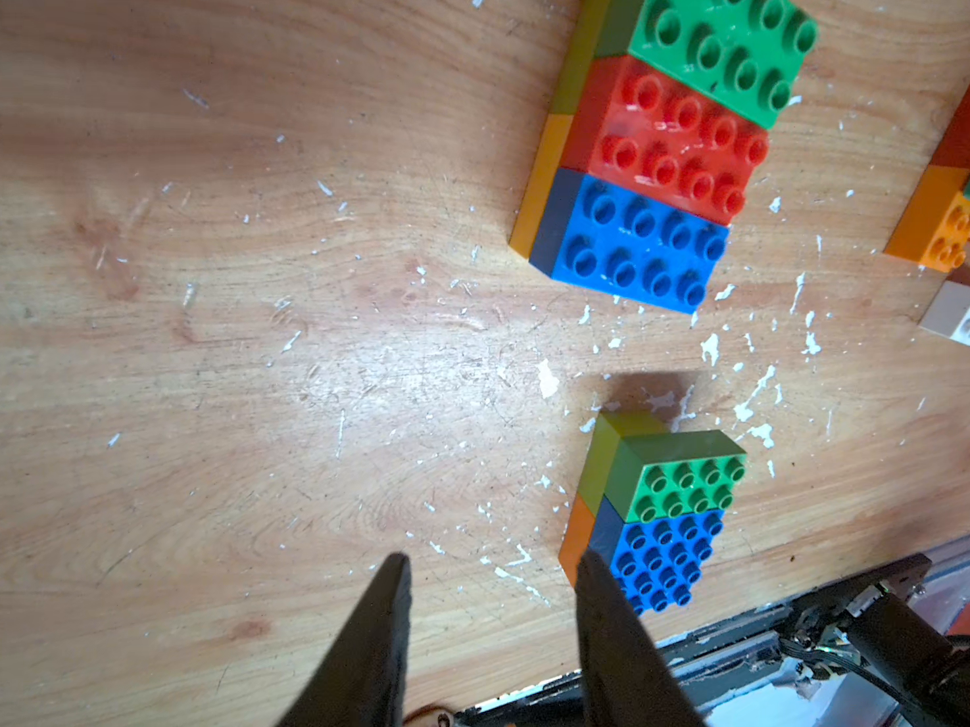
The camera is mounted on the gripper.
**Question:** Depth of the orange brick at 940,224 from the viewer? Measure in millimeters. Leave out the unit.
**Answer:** 236

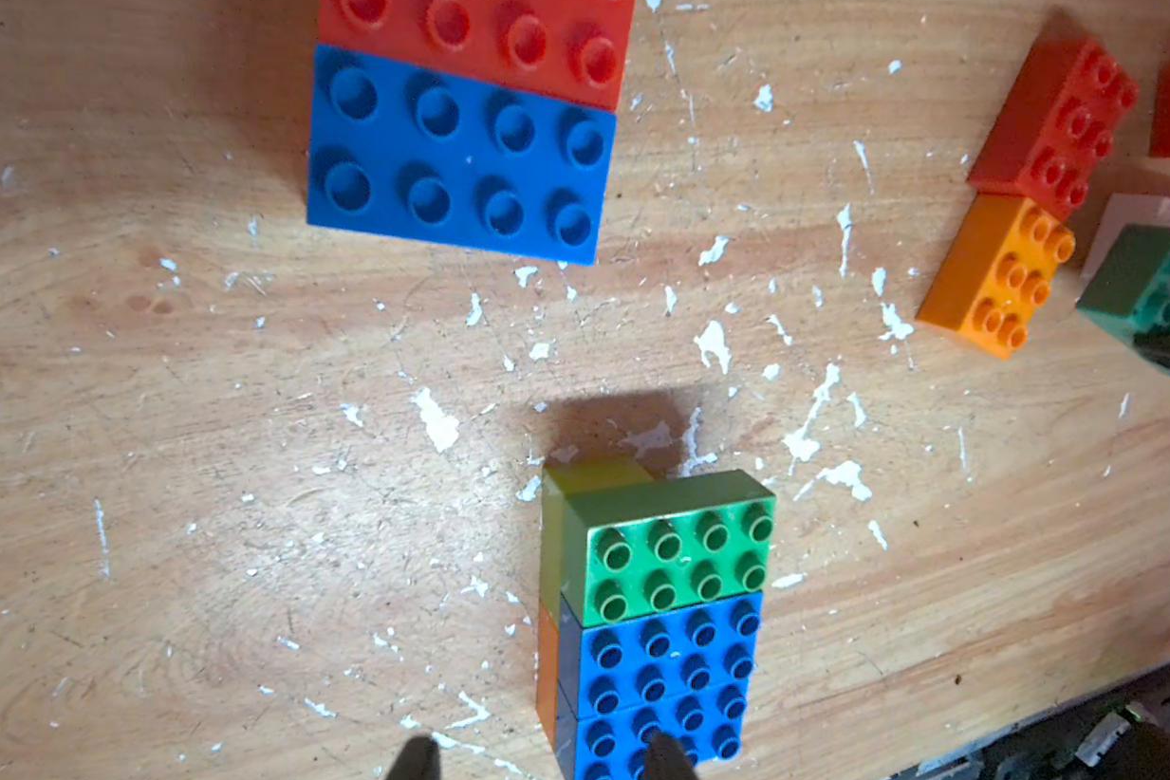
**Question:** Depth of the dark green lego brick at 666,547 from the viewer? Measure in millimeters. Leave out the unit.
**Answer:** 185

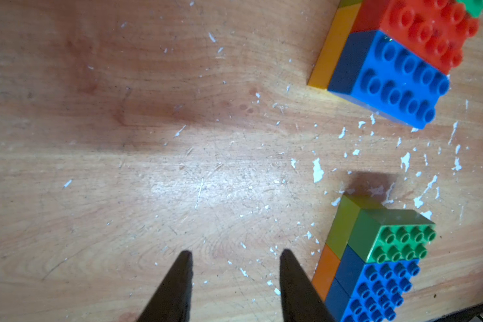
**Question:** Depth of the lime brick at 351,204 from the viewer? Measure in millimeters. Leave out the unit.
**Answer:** 183

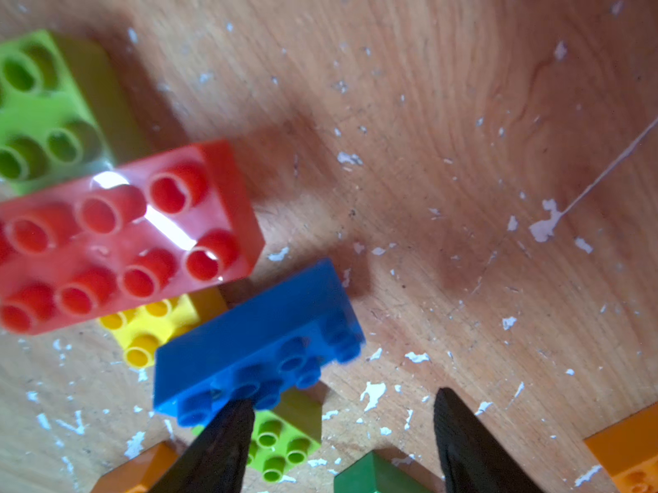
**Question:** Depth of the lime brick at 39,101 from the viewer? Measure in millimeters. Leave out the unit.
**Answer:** 72

